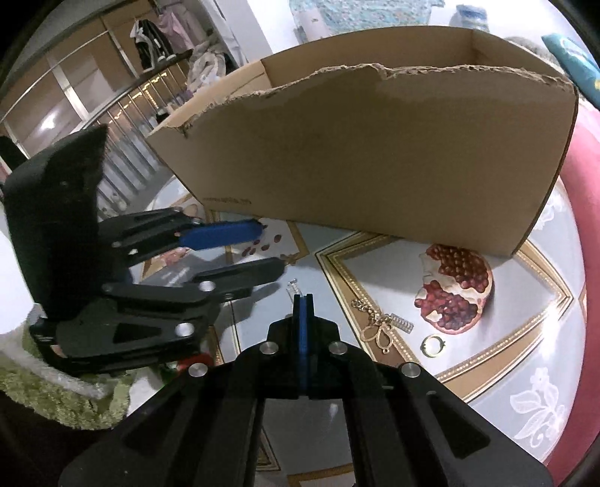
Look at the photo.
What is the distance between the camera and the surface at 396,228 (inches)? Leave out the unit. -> 5.1
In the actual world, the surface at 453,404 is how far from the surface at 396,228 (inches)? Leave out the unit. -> 4.1
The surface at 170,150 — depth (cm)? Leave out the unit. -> 15.4
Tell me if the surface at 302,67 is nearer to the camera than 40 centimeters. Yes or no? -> yes
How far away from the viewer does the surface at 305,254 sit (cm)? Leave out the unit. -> 16.2
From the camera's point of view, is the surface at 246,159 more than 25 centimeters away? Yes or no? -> no
